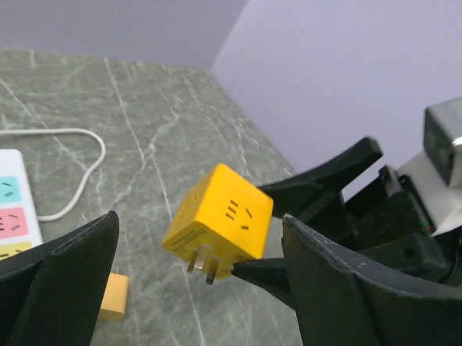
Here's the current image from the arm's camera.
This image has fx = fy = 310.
Fingertips to the yellow cube adapter at (220,224): how far (millimeters)?
58 millimetres
